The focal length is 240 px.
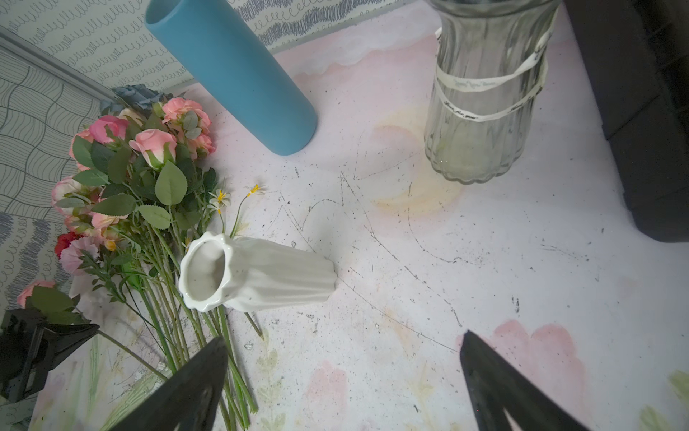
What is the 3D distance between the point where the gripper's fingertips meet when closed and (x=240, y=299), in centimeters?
11.3

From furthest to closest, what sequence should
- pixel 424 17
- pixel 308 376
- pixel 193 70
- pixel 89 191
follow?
pixel 89 191, pixel 424 17, pixel 308 376, pixel 193 70

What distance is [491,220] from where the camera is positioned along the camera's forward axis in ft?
0.89

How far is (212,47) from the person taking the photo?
24.0cm

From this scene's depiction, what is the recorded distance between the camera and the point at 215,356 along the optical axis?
0.286 feet

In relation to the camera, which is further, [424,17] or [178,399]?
[424,17]

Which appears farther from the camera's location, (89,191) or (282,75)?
(89,191)

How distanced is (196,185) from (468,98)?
0.40 m

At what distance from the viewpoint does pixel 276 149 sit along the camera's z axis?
38.3 centimetres

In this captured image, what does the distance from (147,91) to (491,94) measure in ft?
1.94

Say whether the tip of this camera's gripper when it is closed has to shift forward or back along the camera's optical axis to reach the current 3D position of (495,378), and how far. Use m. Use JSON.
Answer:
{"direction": "back", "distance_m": 0.020}

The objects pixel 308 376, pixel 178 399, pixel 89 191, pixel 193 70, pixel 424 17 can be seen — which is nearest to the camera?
pixel 178 399

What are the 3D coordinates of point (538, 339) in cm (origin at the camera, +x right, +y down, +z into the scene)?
(18.9, 11.5, 23.0)

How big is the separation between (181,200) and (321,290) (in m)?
0.28

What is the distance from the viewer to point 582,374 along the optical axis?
0.698 ft

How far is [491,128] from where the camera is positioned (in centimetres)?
19.5

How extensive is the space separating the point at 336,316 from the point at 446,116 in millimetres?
244

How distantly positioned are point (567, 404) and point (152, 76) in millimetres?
918

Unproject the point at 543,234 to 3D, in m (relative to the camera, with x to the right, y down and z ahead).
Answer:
(0.210, 0.023, 0.249)

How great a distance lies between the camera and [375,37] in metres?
0.40

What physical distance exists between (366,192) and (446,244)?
0.12 metres

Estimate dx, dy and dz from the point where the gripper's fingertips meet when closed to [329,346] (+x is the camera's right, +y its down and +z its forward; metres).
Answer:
(-0.015, 0.106, 0.205)

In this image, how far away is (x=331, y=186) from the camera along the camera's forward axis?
36.0 cm

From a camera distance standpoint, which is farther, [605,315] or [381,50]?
[381,50]

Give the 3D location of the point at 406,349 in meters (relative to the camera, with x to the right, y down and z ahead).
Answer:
(0.073, 0.144, 0.269)

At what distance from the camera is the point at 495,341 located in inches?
9.51

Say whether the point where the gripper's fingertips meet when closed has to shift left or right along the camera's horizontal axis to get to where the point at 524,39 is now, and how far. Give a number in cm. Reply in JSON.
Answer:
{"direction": "right", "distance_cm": 10.4}
